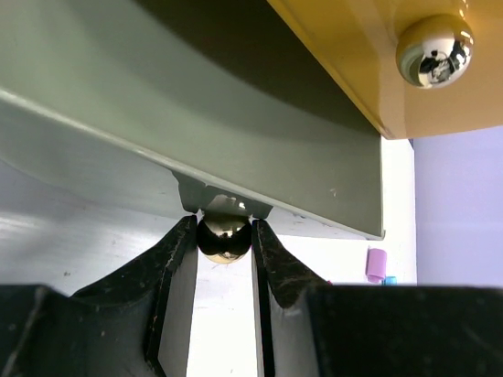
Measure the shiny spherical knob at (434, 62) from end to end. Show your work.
Actual size: about 2.2 cm
Edges: (434, 16), (434, 88)
Size in pixels = 88 - 16 = 72 px
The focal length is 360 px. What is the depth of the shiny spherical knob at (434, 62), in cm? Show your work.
Depth = focal length * actual size / size in pixels = 360 * 2.2 / 72 = 11.0 cm
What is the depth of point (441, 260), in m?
0.812
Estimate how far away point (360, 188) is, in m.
0.197
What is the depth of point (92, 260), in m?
0.161
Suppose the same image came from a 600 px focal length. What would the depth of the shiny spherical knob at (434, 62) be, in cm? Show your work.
Depth = focal length * actual size / size in pixels = 600 * 2.2 / 72 = 18.3 cm
